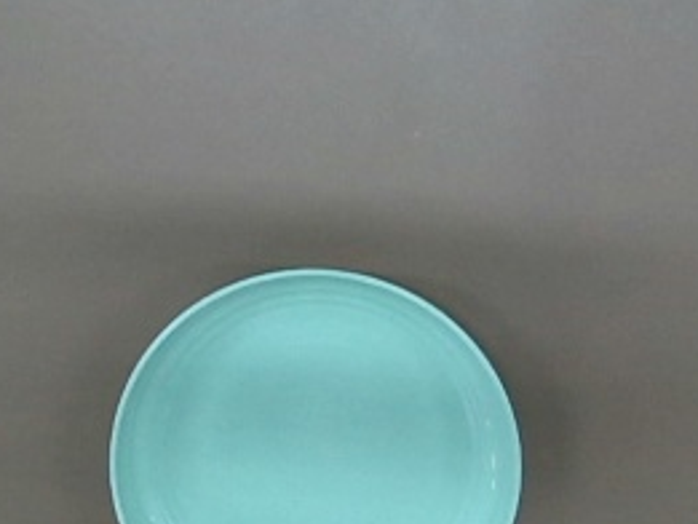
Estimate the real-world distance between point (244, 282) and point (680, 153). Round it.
I get 22 cm.
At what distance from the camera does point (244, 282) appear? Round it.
Point (244, 282) sits about 49 cm away.
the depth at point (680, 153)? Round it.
About 50 cm.
